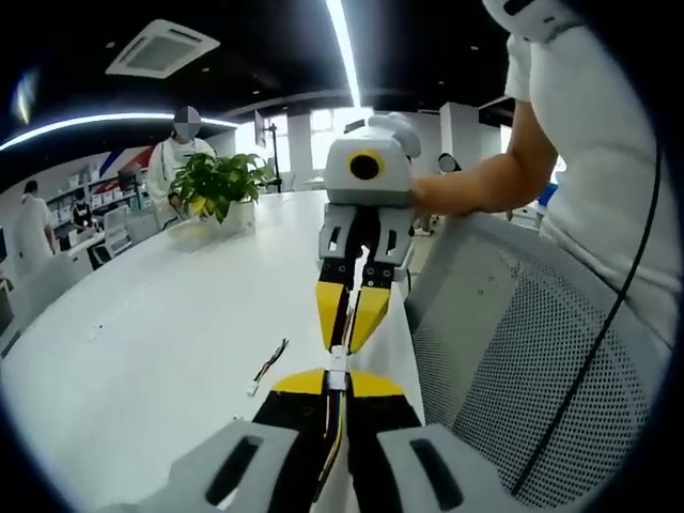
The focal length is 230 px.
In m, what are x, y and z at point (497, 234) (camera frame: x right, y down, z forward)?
(0.172, -0.034, 0.202)

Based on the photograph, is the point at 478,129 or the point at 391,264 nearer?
the point at 391,264

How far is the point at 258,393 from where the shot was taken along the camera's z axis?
0.206 metres

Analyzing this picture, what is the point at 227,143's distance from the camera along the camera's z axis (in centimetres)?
480.1

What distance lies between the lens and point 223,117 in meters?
4.077

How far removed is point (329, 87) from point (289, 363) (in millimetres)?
5068

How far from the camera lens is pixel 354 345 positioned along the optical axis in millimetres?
142

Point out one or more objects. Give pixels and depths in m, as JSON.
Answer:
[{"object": "table", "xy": [160, 321], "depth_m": 0.306}]

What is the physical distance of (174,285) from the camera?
0.427 metres

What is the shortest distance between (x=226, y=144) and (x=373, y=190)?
20.904ft

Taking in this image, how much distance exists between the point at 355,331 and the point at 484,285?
0.523ft

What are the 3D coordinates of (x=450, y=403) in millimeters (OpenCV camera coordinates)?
(113, 141, 179)

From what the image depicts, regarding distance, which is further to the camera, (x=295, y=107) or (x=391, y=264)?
(x=295, y=107)

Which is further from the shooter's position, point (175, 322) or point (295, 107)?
point (295, 107)

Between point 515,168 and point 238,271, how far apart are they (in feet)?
1.860

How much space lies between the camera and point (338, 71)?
3.030 metres

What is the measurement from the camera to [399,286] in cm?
40.8

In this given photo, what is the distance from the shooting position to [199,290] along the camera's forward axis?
0.408 meters
